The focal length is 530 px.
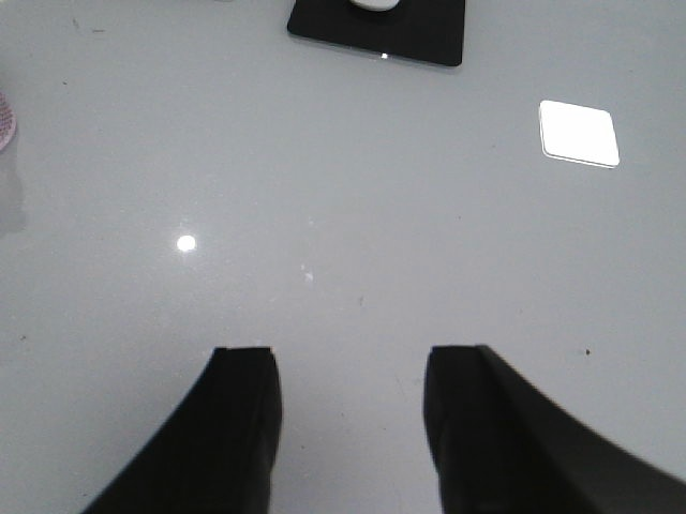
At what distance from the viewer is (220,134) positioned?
16.12 inches

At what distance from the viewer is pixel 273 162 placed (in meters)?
0.401

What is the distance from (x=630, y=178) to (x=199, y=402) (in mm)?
439

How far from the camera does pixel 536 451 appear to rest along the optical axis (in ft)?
0.246

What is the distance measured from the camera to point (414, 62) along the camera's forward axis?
1.582 ft

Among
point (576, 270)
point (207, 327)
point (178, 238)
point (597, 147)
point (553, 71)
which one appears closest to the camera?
point (207, 327)

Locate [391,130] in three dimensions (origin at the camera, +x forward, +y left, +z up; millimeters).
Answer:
(433, -43, 94)

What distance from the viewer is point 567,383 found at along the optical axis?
0.331 metres

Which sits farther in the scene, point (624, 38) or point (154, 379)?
point (624, 38)

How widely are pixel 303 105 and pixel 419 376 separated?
0.786 ft

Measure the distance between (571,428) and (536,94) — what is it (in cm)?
45.3

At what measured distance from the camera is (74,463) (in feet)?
0.908

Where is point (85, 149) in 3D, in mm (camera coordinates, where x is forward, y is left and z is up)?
(387, 185, 69)

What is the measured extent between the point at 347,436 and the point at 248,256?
0.132 m

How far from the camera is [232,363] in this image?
0.101 metres

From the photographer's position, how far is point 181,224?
362mm

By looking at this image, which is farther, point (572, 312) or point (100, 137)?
point (100, 137)

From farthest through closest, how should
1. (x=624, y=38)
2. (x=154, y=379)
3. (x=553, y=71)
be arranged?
(x=624, y=38), (x=553, y=71), (x=154, y=379)

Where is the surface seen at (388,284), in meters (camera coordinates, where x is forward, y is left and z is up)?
(0.355, -0.033, -0.027)

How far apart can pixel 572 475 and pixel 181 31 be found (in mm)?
487

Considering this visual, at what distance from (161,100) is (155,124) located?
0.027 meters

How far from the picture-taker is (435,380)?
0.102 metres

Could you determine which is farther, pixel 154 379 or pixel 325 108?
pixel 325 108
